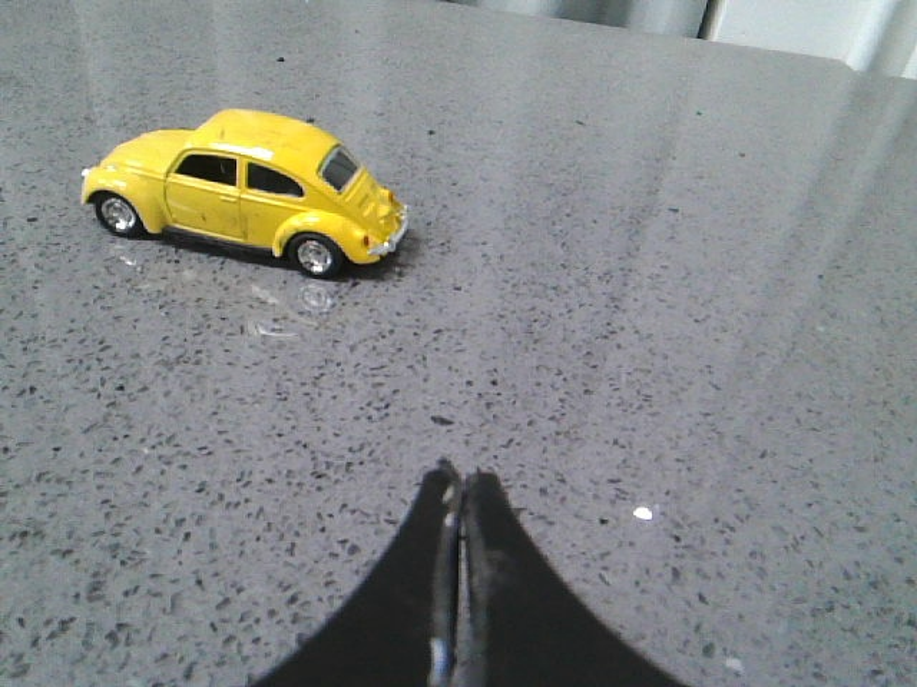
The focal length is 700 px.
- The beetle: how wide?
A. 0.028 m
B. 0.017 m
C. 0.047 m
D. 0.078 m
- C
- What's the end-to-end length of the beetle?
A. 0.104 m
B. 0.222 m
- A
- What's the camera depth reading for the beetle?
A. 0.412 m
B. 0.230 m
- B
